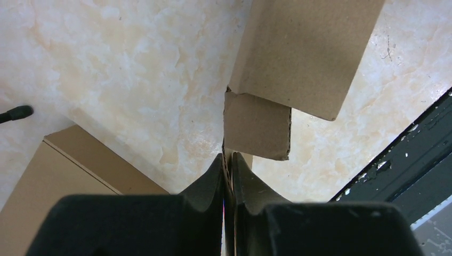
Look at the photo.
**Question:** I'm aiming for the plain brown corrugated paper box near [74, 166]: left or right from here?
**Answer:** left

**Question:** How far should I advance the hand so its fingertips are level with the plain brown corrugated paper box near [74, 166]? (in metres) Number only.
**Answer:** 0.075

